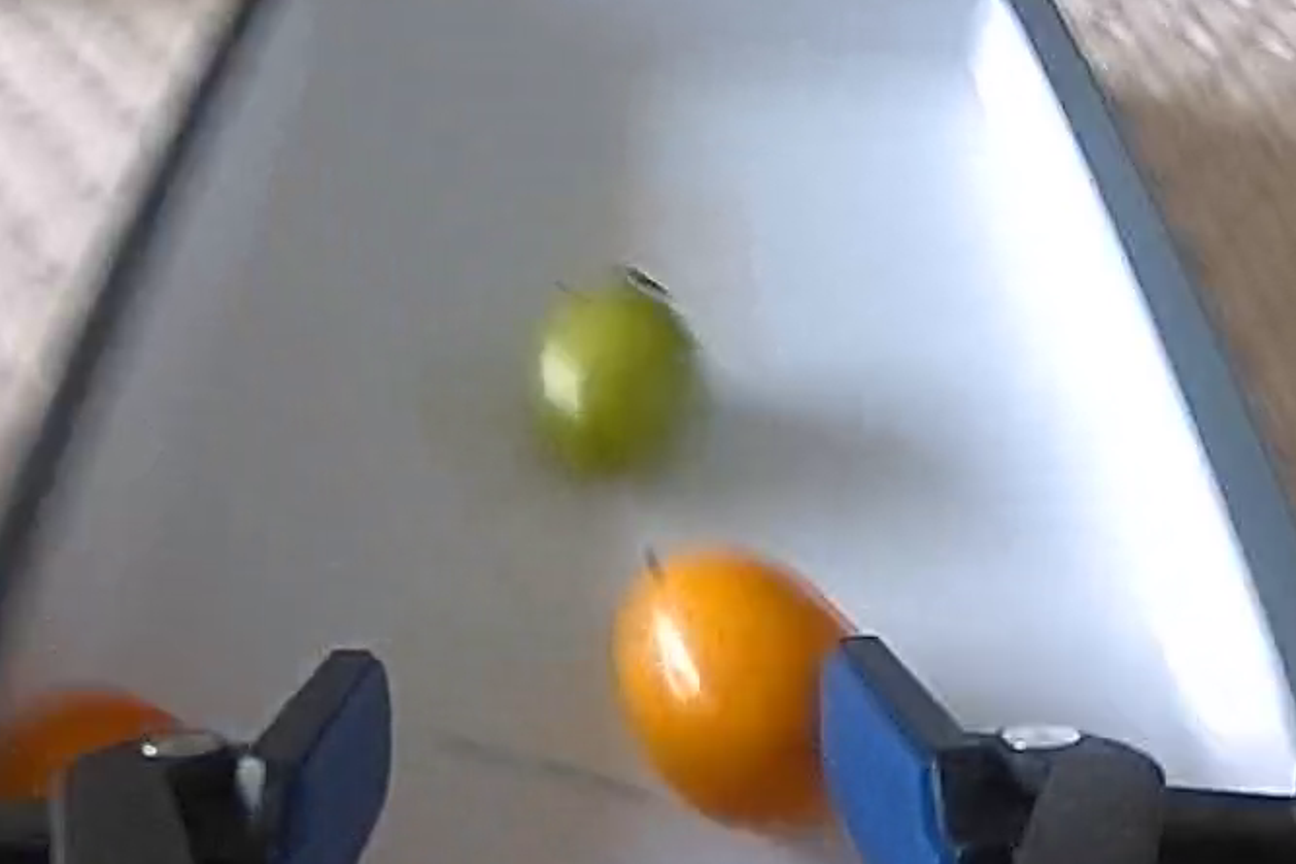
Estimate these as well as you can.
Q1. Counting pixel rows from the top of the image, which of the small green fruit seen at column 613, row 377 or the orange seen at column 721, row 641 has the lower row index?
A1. The small green fruit.

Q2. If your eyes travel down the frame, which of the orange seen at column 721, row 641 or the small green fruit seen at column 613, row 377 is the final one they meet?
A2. The orange.

